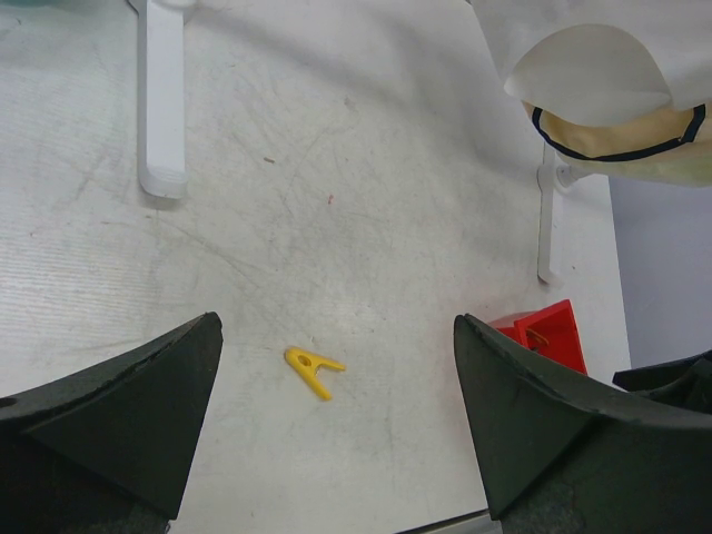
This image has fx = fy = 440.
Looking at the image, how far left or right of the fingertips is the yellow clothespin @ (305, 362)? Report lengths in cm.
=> Roughly 3.9 cm left for the yellow clothespin @ (305, 362).
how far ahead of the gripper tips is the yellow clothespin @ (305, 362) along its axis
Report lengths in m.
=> Roughly 0.102 m.
